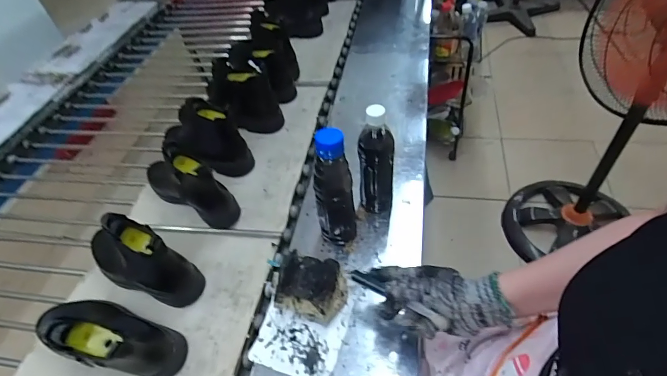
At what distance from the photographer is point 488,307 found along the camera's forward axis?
16.88 inches

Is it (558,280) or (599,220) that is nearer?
(558,280)

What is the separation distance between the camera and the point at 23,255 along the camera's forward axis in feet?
2.477

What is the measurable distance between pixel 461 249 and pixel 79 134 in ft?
4.413

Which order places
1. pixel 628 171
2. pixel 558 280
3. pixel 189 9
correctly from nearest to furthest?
pixel 558 280, pixel 189 9, pixel 628 171

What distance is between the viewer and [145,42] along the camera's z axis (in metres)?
1.362

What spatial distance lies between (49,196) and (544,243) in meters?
1.539

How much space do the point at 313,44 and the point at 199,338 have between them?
3.075 ft

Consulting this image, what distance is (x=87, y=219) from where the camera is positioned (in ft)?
2.628

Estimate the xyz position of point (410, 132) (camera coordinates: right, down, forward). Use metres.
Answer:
(0.174, -0.124, 0.850)

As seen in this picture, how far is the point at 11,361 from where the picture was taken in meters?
0.621

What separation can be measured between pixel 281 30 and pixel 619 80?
2.738 ft

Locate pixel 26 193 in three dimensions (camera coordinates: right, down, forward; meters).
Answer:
(-0.711, 0.012, 0.873)

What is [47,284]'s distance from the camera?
27.72 inches

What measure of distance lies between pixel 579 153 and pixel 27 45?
2387 mm

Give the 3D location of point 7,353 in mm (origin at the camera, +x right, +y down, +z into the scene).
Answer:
(-543, 276, 629)

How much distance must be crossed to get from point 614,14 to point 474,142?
104.2 centimetres

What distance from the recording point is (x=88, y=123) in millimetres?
1044

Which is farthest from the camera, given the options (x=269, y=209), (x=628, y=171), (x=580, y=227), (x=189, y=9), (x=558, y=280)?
(x=628, y=171)

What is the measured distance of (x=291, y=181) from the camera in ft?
2.650

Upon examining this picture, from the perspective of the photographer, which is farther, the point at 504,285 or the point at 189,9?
the point at 189,9

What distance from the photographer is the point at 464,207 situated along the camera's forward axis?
5.096 ft
